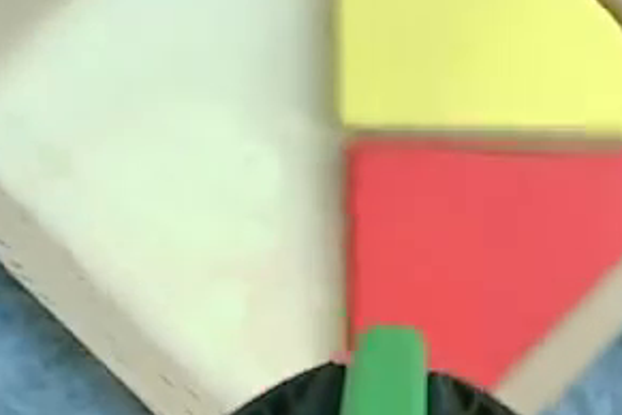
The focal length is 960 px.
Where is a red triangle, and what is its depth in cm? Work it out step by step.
Pixel: (479, 238)
Edges: (527, 352), (531, 145)
Apparent span = sqrt((531 - 527)^2 + (352 - 145)^2) = 207 px
Physical span: about 3.8 cm
Depth = focal length * physical span / apparent span = 960 * 3.8 / 207 = 17.6 cm
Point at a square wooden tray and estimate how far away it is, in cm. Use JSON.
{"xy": [159, 129], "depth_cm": 17.0}
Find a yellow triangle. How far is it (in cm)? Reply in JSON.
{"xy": [458, 3], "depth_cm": 17.1}
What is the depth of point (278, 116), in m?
0.173
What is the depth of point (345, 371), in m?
0.121
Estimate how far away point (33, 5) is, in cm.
16.3
